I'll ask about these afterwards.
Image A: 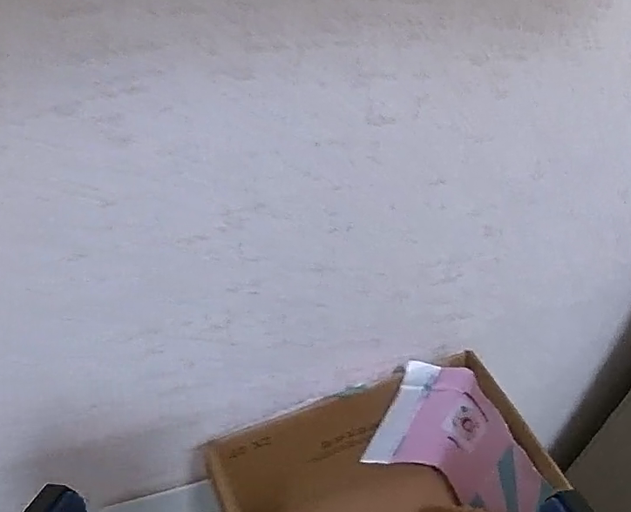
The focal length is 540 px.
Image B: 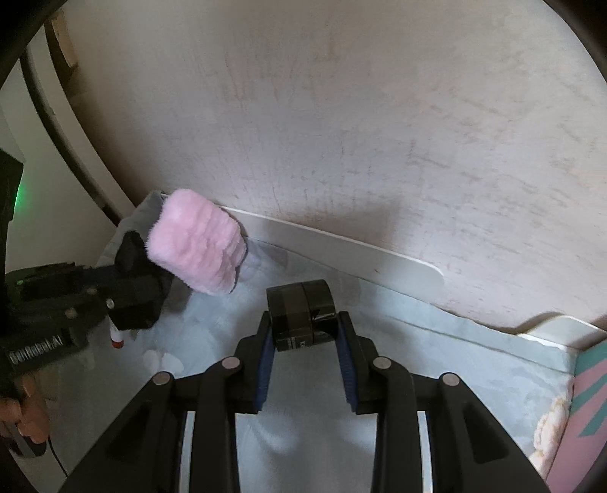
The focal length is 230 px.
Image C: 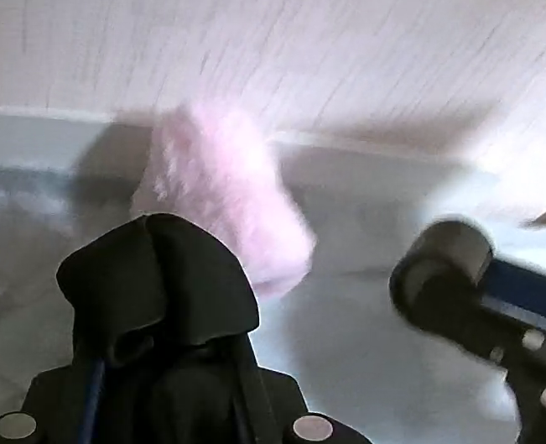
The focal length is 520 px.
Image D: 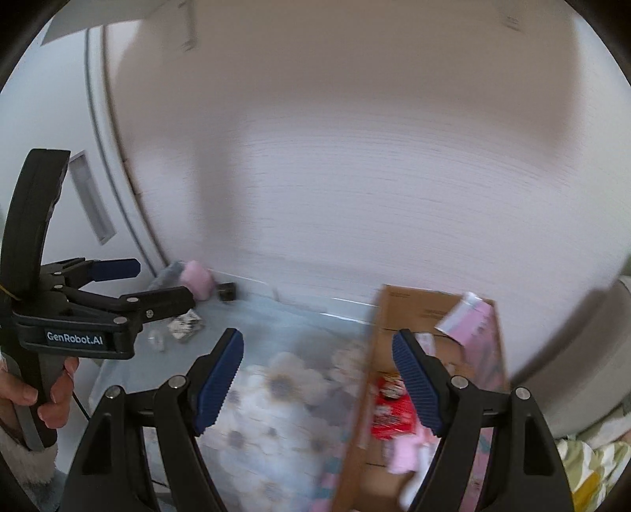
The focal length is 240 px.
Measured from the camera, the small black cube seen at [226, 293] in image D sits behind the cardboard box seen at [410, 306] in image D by 11.1 centimetres.
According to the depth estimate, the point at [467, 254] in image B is 12.9 centimetres from the camera.
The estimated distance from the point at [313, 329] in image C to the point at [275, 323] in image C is 1.8 centimetres.
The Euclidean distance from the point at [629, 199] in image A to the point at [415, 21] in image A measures 20.7 centimetres.
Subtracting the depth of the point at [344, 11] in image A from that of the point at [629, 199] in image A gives 12.7 centimetres.
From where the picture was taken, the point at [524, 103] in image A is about 22.9 centimetres away.
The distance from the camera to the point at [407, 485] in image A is 35.0 centimetres.
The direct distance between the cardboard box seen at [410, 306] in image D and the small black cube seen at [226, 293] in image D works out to 32.6 centimetres.
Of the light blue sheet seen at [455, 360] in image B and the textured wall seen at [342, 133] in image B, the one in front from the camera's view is the textured wall.
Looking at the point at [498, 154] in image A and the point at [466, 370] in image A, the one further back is the point at [466, 370] in image A.
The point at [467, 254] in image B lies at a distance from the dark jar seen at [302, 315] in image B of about 11.6 centimetres.
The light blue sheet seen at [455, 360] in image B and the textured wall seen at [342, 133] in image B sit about 17.9 centimetres from each other.
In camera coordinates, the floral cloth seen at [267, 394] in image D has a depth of 31.3 centimetres.
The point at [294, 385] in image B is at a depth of 15.0 centimetres.
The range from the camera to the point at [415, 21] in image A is 18.9 centimetres.
